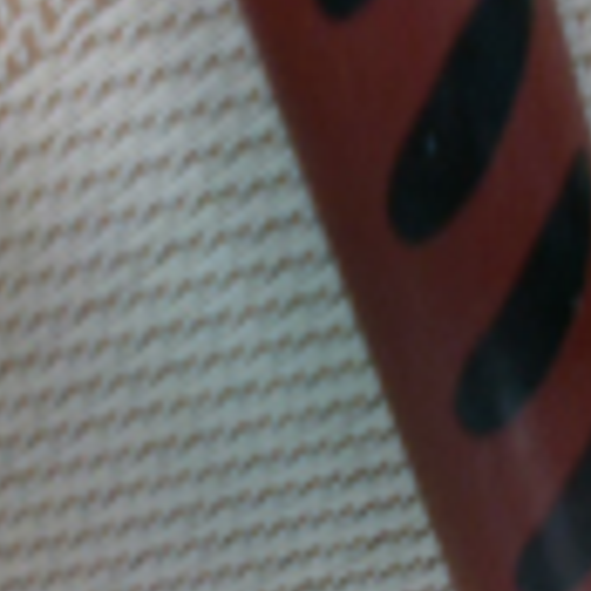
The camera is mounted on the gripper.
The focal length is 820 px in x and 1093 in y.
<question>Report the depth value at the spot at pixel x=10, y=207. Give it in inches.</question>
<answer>2.8</answer>
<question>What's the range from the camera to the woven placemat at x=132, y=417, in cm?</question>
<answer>7.7</answer>
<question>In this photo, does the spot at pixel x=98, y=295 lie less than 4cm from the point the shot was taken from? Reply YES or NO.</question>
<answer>NO</answer>
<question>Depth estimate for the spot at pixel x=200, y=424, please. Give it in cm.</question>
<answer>7.8</answer>
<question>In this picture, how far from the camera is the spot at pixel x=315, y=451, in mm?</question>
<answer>79</answer>
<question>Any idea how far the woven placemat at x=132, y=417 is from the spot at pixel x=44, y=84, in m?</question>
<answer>0.023</answer>
